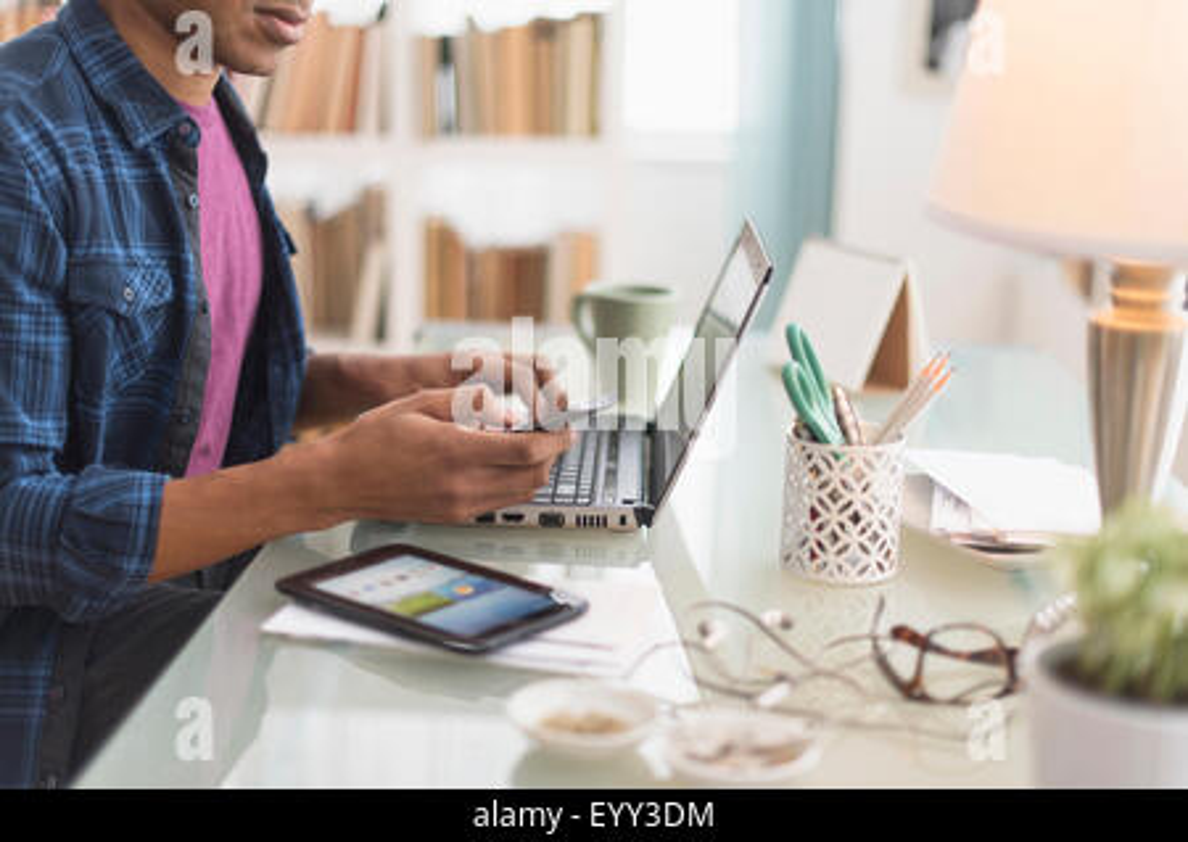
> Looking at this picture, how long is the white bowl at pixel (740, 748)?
0.09 m.
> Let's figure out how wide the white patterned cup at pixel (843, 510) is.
0.08 m.
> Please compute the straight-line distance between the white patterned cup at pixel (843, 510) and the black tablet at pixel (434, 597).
0.28 m.
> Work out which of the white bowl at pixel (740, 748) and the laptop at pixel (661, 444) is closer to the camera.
The white bowl.
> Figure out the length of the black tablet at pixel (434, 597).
0.19 m.
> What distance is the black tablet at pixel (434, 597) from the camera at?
1.39 m.
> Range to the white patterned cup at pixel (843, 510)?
1.45 m.
